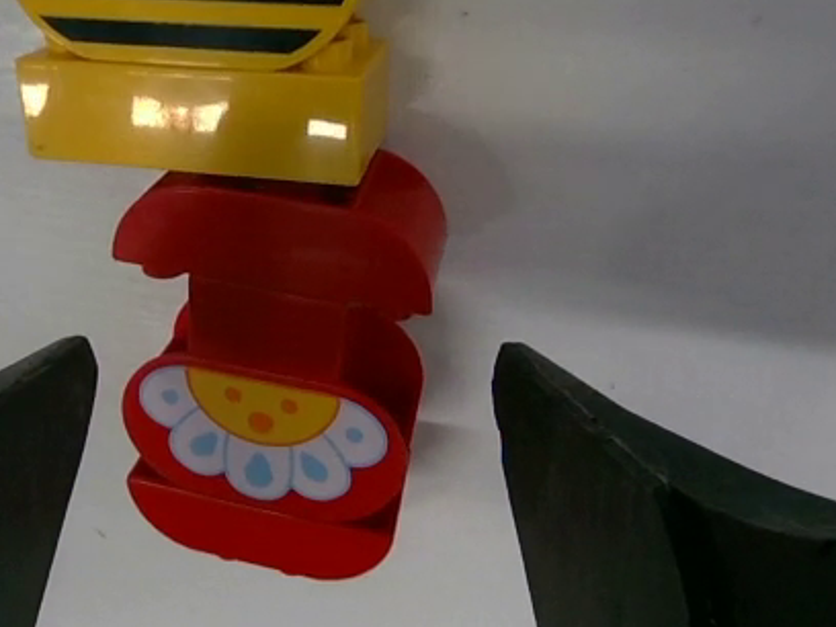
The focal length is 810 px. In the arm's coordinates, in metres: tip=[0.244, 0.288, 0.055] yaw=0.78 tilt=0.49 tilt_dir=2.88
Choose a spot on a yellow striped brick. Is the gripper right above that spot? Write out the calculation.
Yellow striped brick: pixel (201, 52)
Where the gripper would land: (305, 337)
Error right in the image ≈ -0.016 m
Error up in the image ≈ 0.055 m
Image right, in the arm's axes = (cos(yaw), sin(yaw)) = (cos(0.78), sin(0.78)) = (0.711, 0.703)
Image up, in the arm's axes = (-sin(yaw), cos(yaw)) = (-0.703, 0.711)
Move = error right × image right + error up × image up = -0.016 × (0.711, 0.703) + 0.055 × (-0.703, 0.711) = (-0.050, 0.028) m
Target = tip + move = (0.244, 0.288) + (-0.050, 0.028) = (0.194, 0.316) m
Distance to move = √((-0.050)² + 0.028²) = 0.057 m
Lined up (within 0.02 m)? 0.057 ≥ 0.02, so no
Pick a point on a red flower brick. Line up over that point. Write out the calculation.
Red flower brick: pixel (273, 369)
Where the gripper would land: (305, 337)
Error right in the image ≈ -0.007 m
Error up in the image ≈ -0.009 m
Image right, in the arm's axes = (cos(yaw), sin(yaw)) = (cos(0.78), sin(0.78)) = (0.711, 0.703)
Image up, in the arm's axes = (-sin(yaw), cos(yaw)) = (-0.703, 0.711)
Move = error right × image right + error up × image up = -0.007 × (0.711, 0.703) + (-0.009) × (-0.703, 0.711) = (0.001, -0.011) m
Target = tip + move = (0.244, 0.288) + (0.001, -0.011) = (0.245, 0.277) m
Distance to move = √(0.001² + (-0.011)²) = 0.011 m
Lined up before moving (within 0.02 m)? 0.011 < 0.02, so yes
